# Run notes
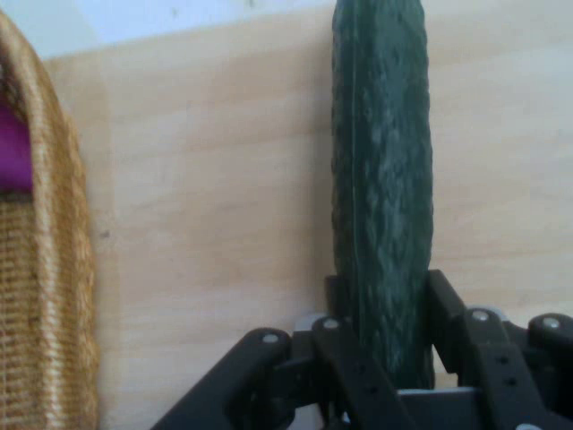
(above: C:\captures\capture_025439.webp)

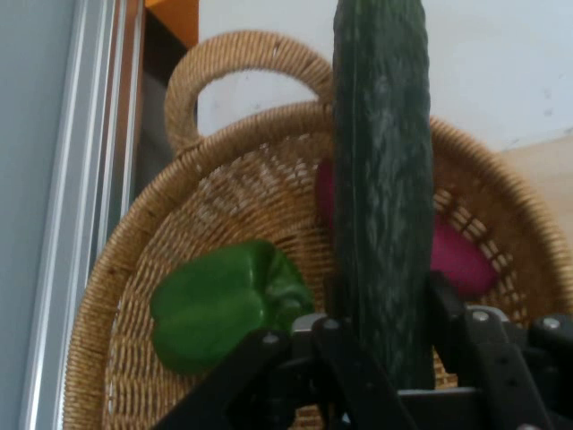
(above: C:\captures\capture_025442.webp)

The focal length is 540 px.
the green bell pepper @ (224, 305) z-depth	27.5 centimetres
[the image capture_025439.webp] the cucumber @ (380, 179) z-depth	17.1 centimetres
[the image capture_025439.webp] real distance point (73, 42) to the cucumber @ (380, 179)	21.4 centimetres
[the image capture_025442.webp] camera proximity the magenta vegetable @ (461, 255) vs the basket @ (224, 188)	the magenta vegetable
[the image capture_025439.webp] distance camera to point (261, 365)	12.2 centimetres
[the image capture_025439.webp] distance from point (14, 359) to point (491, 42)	27.5 centimetres
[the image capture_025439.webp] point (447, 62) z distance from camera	26.5 centimetres
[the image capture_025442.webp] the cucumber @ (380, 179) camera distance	16.5 centimetres
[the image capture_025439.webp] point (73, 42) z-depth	30.2 centimetres
